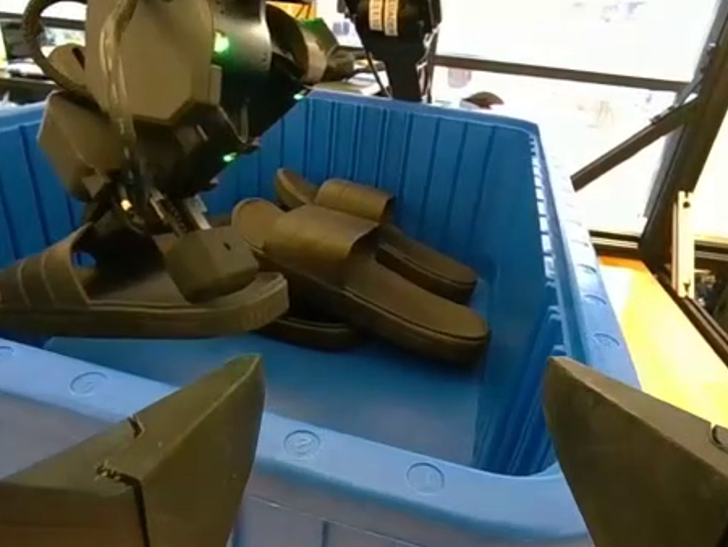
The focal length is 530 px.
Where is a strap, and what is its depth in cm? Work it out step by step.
Pixel: (361, 201)
Edges: (319, 189), (390, 209)
Apparent size = sqrt((390 - 319)**2 + (209 - 189)**2) = 74 px
True size ~ 8.2 cm
Depth = focal length * true size / apparent size = 530 * 8.2 / 74 = 58.7 cm
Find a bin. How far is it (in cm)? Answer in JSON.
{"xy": [408, 486], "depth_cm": 12.2}
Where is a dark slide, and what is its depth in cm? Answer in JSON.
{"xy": [314, 243], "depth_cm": 46.8}
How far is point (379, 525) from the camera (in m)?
0.12
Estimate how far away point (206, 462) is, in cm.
7.5
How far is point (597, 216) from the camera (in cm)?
85.1
